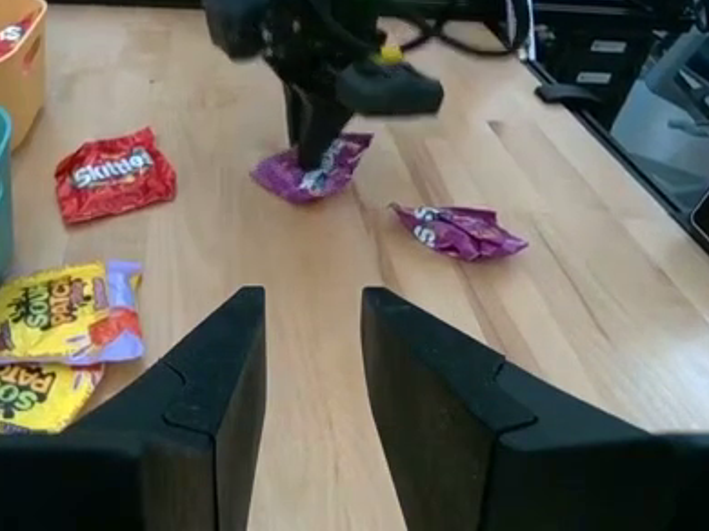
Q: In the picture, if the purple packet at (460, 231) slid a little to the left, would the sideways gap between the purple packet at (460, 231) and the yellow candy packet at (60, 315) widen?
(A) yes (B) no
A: (B)
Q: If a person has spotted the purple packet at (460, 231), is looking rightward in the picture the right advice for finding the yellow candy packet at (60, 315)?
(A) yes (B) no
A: (B)
